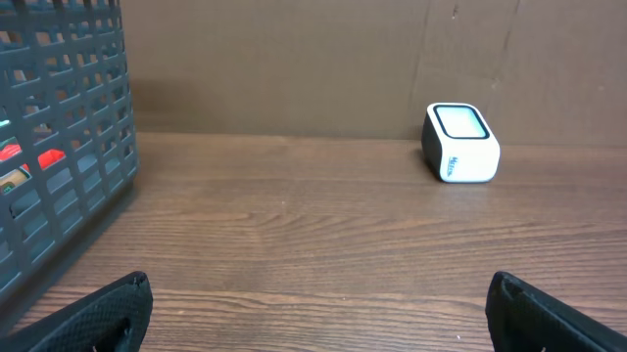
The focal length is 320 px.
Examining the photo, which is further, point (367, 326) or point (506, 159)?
point (506, 159)

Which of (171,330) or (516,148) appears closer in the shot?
(171,330)

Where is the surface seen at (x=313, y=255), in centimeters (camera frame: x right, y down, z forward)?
(-0.1, 8.5, 34.5)

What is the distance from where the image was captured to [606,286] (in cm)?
31.8

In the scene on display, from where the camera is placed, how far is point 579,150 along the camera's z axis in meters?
0.604

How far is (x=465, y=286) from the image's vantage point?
1.027 feet

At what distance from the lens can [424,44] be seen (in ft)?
1.788

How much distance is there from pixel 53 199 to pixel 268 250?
202mm

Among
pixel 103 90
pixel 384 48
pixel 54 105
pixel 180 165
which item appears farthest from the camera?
pixel 384 48

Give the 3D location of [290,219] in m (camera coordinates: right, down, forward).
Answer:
(-0.030, 0.053, 0.399)

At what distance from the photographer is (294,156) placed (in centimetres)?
54.8

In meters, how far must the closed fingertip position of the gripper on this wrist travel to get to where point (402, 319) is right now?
0.221

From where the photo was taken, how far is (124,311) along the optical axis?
0.269ft

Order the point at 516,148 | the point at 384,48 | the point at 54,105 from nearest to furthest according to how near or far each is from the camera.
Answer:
the point at 54,105, the point at 384,48, the point at 516,148

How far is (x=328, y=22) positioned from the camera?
0.533 metres

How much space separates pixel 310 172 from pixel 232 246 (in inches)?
7.47

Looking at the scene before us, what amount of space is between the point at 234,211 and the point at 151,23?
383 mm

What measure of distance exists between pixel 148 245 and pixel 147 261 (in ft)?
0.079

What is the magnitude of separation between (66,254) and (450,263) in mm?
394

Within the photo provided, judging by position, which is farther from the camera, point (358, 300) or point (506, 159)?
point (506, 159)

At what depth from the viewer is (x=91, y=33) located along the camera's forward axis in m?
0.292

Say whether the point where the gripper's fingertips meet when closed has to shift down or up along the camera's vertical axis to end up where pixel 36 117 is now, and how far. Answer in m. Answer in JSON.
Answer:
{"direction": "up", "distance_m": 0.079}

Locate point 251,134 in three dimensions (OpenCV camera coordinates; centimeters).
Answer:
(-12.4, -8.4, 62.9)

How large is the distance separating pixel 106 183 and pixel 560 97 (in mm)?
738

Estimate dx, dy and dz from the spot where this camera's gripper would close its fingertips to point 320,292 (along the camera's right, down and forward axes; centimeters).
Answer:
(0.7, 7.7, 20.8)

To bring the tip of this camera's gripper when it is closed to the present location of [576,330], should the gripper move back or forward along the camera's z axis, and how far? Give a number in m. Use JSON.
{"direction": "back", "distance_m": 0.032}

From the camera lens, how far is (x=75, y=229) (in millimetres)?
304
